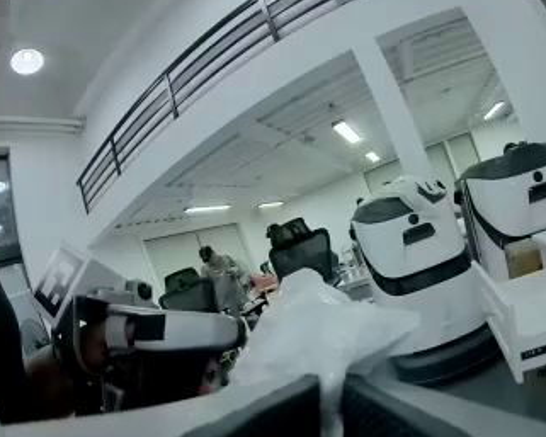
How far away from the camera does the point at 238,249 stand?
18.551 feet

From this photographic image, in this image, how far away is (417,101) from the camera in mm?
3655

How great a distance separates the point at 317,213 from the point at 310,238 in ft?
11.994

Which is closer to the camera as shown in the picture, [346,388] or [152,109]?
[346,388]

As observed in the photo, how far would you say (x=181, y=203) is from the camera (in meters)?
5.203

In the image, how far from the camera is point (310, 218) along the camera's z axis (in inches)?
214.80

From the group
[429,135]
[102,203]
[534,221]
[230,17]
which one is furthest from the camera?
[429,135]

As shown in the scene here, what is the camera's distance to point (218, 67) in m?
2.928

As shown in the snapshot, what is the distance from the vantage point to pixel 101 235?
4.467 metres

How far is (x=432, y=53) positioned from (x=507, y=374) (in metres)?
3.387

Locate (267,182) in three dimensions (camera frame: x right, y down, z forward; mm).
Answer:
(-113, -732, 5322)

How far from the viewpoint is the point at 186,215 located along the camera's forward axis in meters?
5.770

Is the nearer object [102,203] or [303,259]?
[303,259]

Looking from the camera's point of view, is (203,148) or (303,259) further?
(203,148)

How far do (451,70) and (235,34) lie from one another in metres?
2.930

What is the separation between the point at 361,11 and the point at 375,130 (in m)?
2.712

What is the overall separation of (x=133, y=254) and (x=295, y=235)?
4825 mm

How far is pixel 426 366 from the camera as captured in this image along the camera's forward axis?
1049 millimetres

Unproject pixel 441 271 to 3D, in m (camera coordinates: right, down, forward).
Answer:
(0.828, 0.253, 1.070)

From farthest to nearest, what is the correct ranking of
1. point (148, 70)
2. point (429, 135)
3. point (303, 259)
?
1. point (429, 135)
2. point (148, 70)
3. point (303, 259)

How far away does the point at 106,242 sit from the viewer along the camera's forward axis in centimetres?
511.5

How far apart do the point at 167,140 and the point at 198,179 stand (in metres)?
1.335

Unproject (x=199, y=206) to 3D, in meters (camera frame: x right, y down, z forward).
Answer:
(-1.489, -0.251, 5.312)
